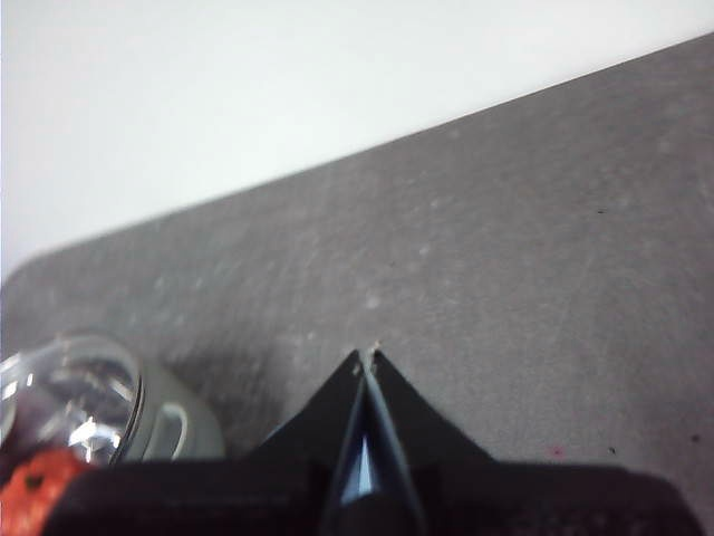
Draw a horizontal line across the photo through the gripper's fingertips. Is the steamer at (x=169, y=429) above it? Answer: no
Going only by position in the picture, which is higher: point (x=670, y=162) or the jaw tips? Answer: point (x=670, y=162)
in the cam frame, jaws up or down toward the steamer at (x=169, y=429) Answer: down
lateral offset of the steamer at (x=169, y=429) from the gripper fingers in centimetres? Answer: left: 14.6
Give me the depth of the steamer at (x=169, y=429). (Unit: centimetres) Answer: 37.5
